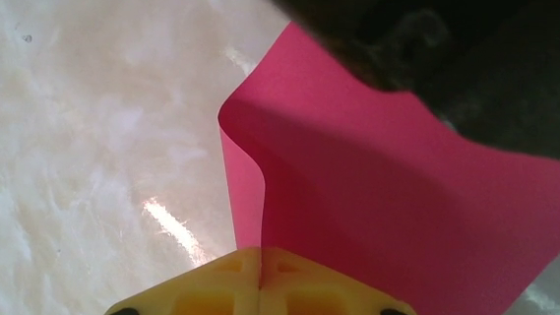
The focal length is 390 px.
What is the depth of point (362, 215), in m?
0.115
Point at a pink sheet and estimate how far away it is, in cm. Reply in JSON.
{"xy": [348, 178], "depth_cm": 11.8}
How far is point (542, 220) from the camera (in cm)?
9.7
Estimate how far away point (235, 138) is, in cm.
13.1
